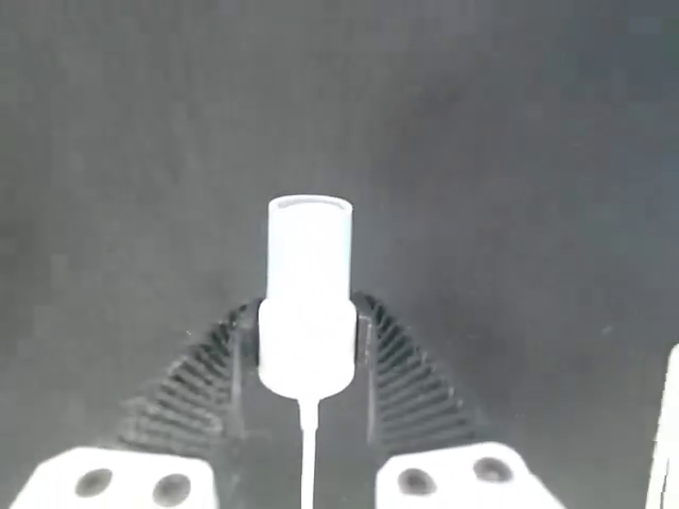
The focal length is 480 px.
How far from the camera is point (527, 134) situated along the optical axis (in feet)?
0.598

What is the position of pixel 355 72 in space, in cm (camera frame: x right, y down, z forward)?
(0.3, -6.6, 17.3)

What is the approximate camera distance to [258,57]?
17.2 cm

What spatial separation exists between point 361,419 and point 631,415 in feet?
0.414

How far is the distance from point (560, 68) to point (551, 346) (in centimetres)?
11.5

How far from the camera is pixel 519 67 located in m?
0.174

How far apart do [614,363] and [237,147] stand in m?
0.187

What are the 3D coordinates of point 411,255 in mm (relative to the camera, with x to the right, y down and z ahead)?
(26, 0, 196)

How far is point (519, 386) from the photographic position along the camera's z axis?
217mm

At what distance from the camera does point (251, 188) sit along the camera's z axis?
185 mm

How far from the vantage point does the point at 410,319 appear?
20.5 cm

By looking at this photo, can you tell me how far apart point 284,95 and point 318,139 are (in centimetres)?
2.0

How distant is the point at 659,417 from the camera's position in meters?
0.224

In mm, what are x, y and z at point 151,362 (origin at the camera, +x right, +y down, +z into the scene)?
(-85, 46, 207)

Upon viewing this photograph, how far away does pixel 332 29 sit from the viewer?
0.168m

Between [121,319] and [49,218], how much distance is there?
48 millimetres

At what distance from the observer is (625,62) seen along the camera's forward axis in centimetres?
17.4

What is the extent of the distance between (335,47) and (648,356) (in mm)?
188
